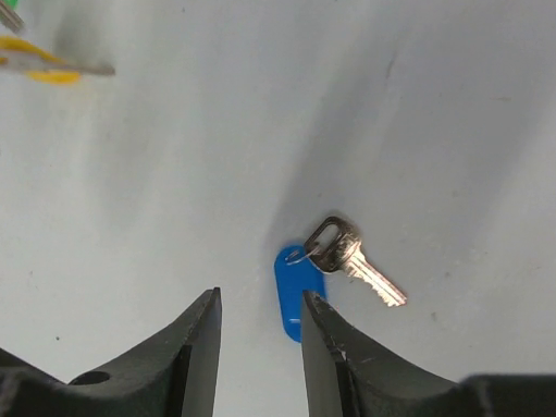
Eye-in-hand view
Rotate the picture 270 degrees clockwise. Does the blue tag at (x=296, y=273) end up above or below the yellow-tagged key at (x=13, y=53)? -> above
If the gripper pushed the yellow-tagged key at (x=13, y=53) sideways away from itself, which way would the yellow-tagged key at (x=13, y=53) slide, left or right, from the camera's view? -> left
